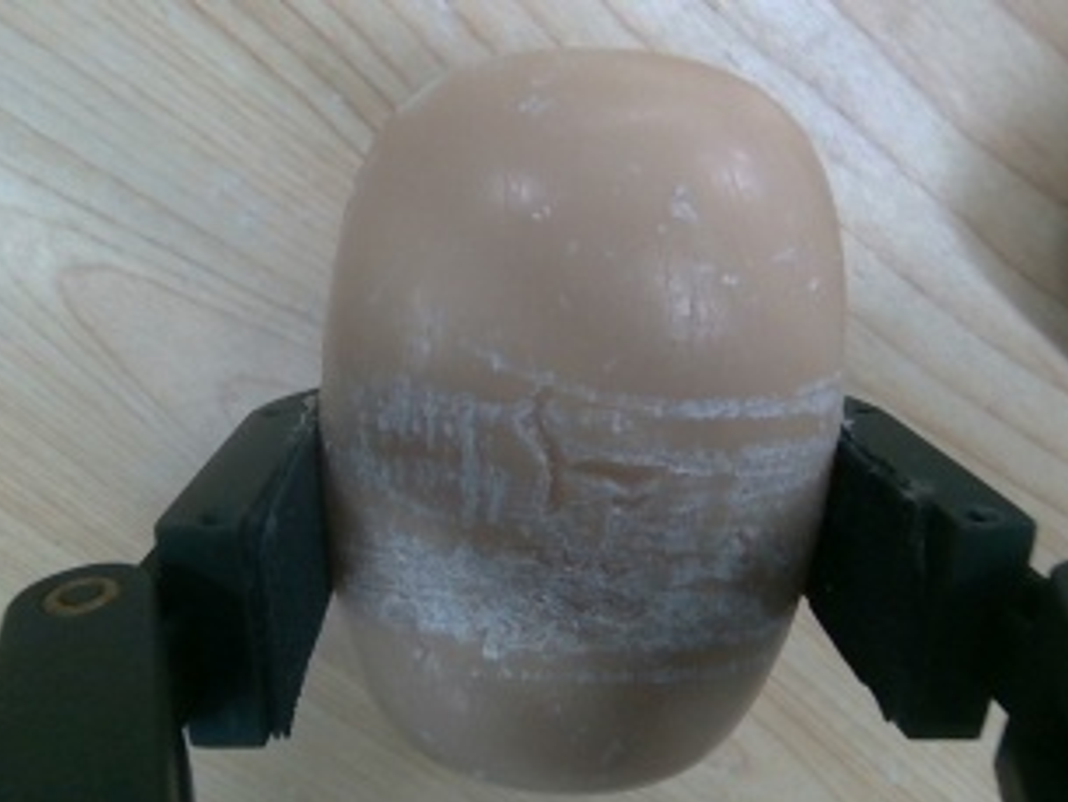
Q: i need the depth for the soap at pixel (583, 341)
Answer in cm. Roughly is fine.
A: 7 cm.
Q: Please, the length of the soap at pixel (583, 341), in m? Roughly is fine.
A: 0.08 m.
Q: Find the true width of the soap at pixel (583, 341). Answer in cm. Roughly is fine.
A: 5 cm.
